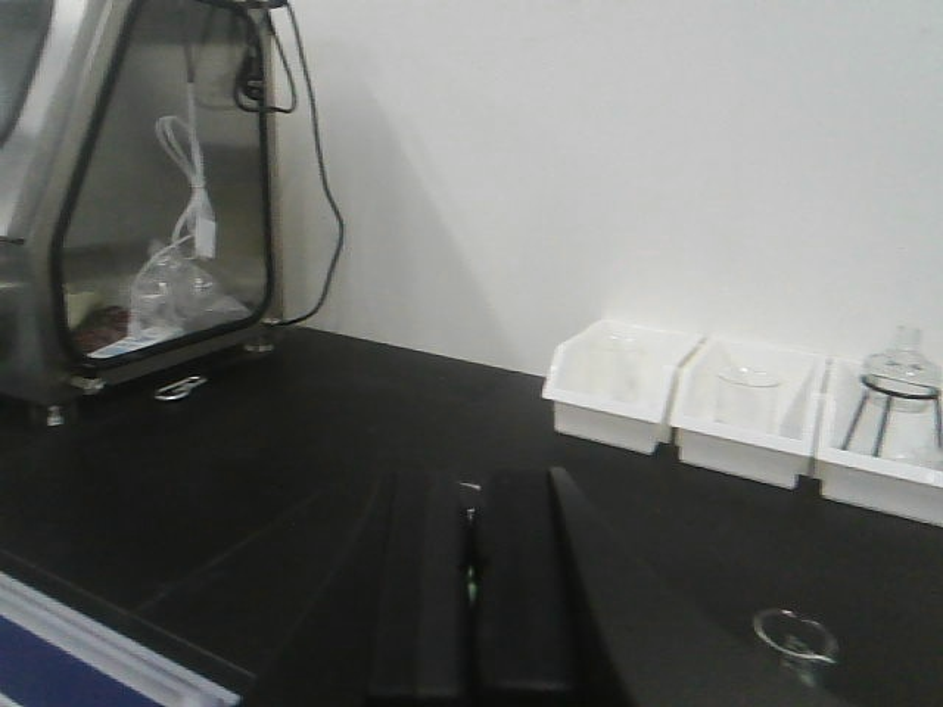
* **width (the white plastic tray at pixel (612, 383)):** 15.6 cm
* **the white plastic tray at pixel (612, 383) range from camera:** 105.9 cm
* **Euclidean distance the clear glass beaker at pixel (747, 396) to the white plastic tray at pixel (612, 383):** 22.6 cm
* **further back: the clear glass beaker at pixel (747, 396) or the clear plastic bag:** The clear plastic bag
